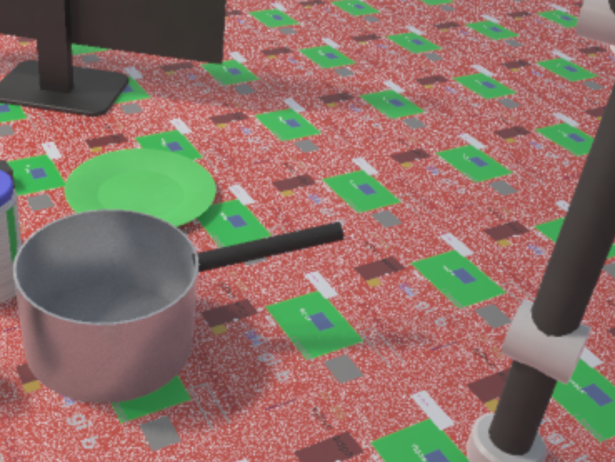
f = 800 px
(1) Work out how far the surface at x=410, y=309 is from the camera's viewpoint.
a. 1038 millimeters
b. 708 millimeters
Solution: a
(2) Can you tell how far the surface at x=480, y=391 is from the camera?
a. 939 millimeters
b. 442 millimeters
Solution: a
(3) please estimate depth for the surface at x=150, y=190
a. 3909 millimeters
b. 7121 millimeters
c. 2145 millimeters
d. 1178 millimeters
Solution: d
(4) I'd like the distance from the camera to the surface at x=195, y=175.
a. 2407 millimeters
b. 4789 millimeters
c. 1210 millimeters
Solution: c
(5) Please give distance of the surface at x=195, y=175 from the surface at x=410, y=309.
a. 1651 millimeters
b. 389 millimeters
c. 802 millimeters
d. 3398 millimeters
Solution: b
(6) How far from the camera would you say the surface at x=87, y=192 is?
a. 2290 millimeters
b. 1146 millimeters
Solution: b
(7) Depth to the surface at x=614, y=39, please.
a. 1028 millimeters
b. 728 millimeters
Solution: b
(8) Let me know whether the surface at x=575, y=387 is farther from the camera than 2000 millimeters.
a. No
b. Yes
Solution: a
